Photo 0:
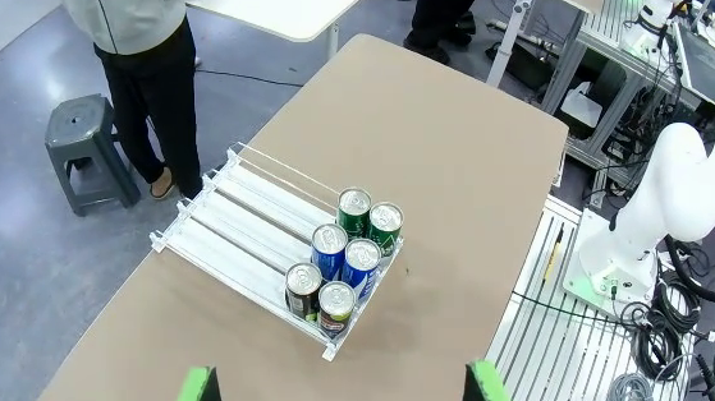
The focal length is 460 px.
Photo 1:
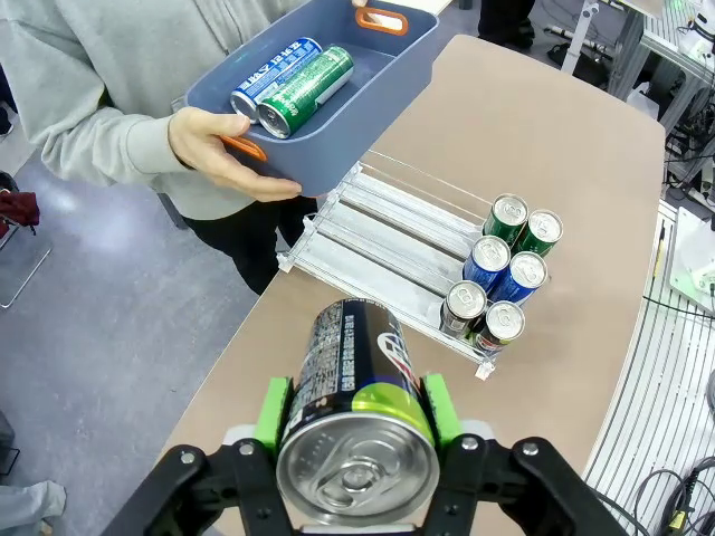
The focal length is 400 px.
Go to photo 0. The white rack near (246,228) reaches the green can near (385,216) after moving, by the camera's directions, 0.237 m right, 0.019 m up and 0.130 m back.
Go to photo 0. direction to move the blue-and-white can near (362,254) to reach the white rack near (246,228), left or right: left
